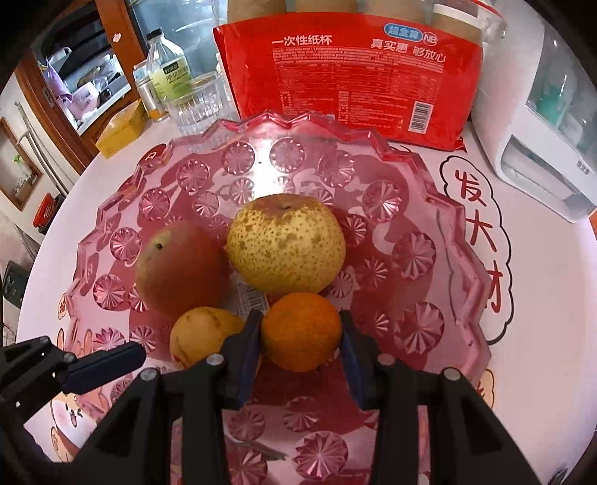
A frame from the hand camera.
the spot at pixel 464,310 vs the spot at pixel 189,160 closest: the spot at pixel 464,310
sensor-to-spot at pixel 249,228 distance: 12.1 cm
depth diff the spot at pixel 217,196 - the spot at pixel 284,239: 7.5 cm
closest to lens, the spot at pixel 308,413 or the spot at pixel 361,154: the spot at pixel 308,413
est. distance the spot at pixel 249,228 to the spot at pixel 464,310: 11.9 cm
